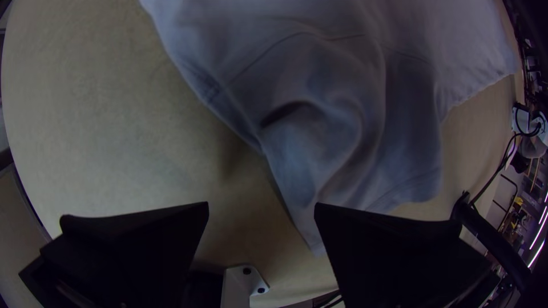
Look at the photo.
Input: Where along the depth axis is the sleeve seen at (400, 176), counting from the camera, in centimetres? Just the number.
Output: 13.4
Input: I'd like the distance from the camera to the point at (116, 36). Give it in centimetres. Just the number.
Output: 8.8
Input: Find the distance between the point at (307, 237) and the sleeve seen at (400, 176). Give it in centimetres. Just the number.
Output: 9.3
